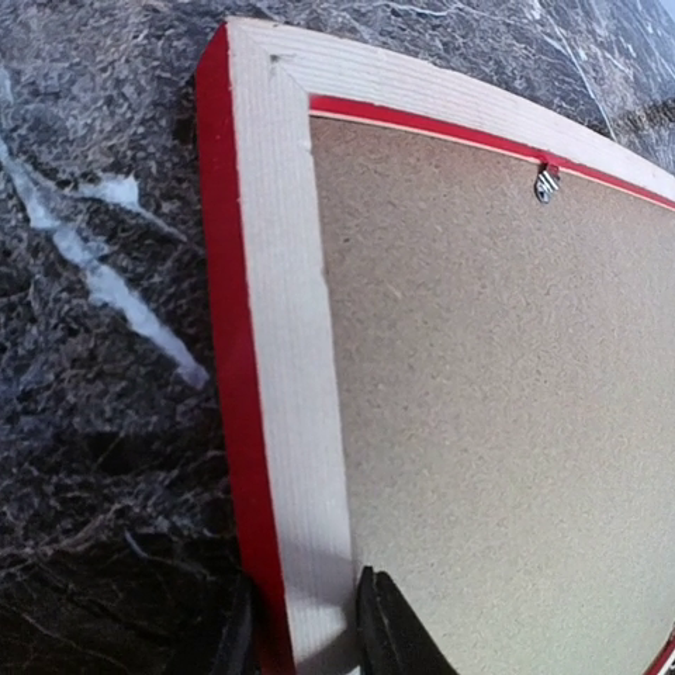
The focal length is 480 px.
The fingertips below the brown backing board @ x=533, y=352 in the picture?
Yes
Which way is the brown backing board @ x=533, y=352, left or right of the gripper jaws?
Right
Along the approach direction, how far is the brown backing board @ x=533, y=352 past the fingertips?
Approx. 6.4 centimeters
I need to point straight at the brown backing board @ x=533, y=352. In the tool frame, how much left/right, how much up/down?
Right 7.3 centimeters; up 2.6 centimeters
